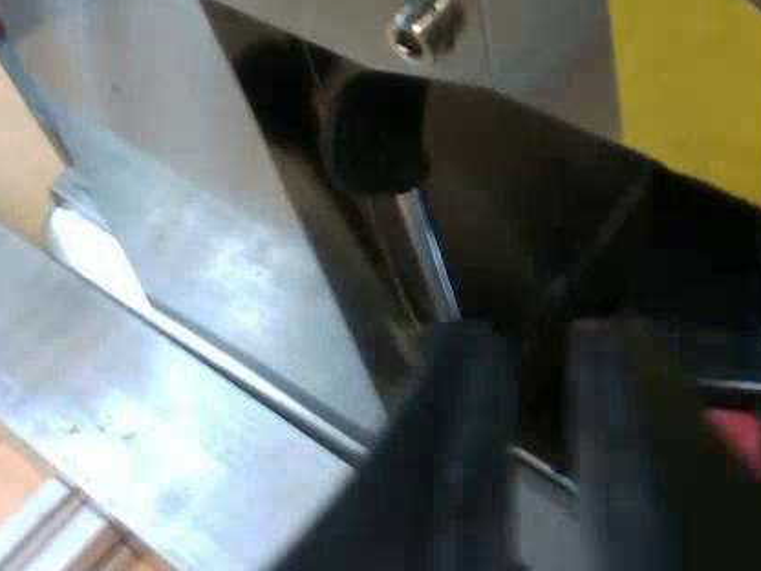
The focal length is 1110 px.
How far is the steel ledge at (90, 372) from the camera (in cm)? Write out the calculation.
Physical size: about 5.2 cm
Opposite edges: (36, 451), (131, 315)
Size in pixels = sqrt((131 - 36)^2 + (451 - 315)^2) = 166 px
Distance = focal length * physical size / size in pixels = 1110 * 5.2 / 166 = 34.8 cm
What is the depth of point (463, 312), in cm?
31.9
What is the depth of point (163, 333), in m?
0.370
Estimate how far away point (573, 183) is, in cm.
35.1
